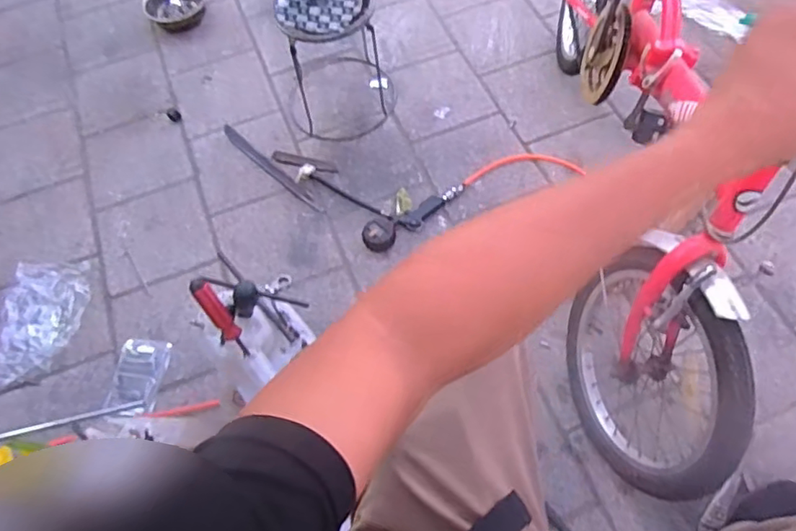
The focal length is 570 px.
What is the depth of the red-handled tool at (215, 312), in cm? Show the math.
Edges: (195, 278), (245, 356)
Physical span across the line of sight ≈ 12.2 cm
Span in the image = √((245 - 195)² + (356 - 278)²) = 93 px
Distance = focal length × physical span / span in the image = 570 × 12.2 / 93 = 74.8 cm
